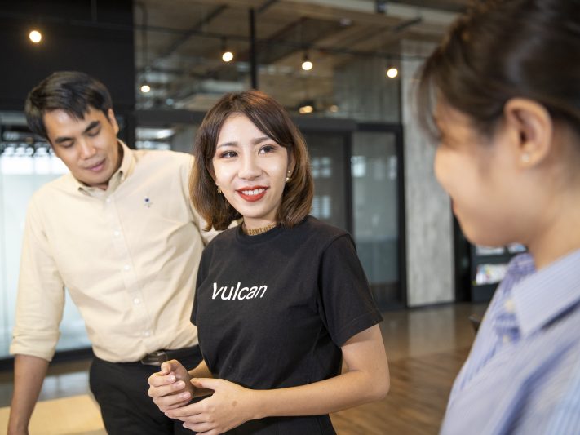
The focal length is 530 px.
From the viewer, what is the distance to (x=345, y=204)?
741 centimetres

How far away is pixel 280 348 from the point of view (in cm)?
121

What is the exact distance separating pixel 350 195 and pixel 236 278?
6.16 metres

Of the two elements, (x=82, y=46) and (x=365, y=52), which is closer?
(x=82, y=46)

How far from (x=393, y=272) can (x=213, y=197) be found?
21.9ft

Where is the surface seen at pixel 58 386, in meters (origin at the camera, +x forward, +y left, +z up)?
(4.82, 2.10, -1.53)

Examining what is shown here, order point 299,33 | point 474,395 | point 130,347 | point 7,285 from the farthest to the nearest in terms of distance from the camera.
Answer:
point 299,33, point 7,285, point 130,347, point 474,395

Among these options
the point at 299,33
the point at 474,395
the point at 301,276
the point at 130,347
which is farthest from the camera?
the point at 299,33

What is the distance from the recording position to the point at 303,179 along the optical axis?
1.41 meters

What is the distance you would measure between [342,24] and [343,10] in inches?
36.8

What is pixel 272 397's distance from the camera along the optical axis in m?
1.14

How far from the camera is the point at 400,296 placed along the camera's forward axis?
7972 millimetres

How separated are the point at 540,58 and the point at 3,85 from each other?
18.9 ft

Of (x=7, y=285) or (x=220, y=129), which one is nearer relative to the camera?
(x=220, y=129)

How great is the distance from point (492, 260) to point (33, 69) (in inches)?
271

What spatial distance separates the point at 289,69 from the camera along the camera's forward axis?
7095mm

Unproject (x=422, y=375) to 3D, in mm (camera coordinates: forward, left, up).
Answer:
(4893, -1210, -1434)

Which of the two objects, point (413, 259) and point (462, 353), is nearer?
point (462, 353)

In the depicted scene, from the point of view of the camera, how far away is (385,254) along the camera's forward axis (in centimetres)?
785

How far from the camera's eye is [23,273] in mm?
1889

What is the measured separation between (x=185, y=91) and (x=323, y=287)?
5620 mm

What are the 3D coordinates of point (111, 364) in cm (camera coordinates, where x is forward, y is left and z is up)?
(184, 62, -51)

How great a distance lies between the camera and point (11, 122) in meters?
5.45
